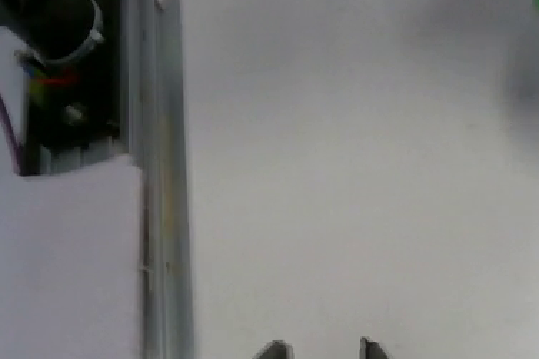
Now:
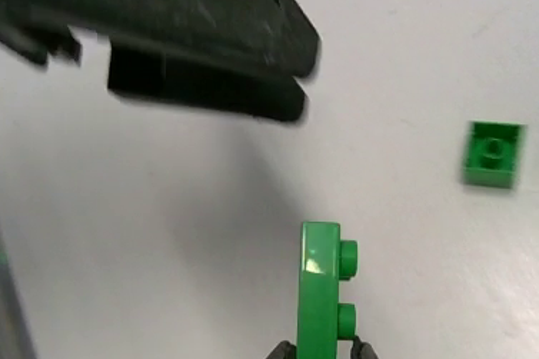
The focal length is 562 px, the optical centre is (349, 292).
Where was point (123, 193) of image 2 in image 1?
[308, 25]
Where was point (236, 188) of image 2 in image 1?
[424, 41]
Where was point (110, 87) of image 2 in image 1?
out of view
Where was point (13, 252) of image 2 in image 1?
[188, 60]
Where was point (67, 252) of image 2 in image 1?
[239, 70]
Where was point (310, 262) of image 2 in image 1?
moved
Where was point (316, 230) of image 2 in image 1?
moved
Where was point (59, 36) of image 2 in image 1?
moved
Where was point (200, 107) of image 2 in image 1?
out of view
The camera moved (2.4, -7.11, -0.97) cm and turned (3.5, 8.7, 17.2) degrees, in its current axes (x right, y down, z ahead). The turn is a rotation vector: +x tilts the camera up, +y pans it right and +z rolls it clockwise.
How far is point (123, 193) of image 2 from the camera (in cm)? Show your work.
Same point in image 1: (308, 25)
Lens distortion: small
With the camera's turn undone = (308, 25) rotated by (-3.5, -8.7, -17.2) degrees = (150, 94)
Parallax in y = 94 - 193 = -99 px
Pixels from centre = 94 - 292 = -198 px
Depth = (focal length × move down - pixels from centre × move ahead) / parallax = (562 × (-7.11) - (-198) × (-0.97)) / (-99) = (-3995.82 - 192.06) / (-99) = -4187.88 / (-99) = 42.3 cm
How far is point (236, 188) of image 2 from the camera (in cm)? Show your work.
Same point in image 1: (424, 41)
Lens distortion: small
With the camera's turn undone = (424, 41) rotated by (-3.5, -8.7, -17.2) degrees = (268, 82)
Parallax in y = 82 - 188 = -106 px
Pixels from centre = 82 - 292 = -210 px
Depth = (focal length × move down - pixels from centre × move ahead) / parallax = (562 × (-7.11) - (-210) × (-0.97)) / (-106) = (-3995.82 - 203.7) / (-106) = -4199.52 / (-106) = 39.6 cm
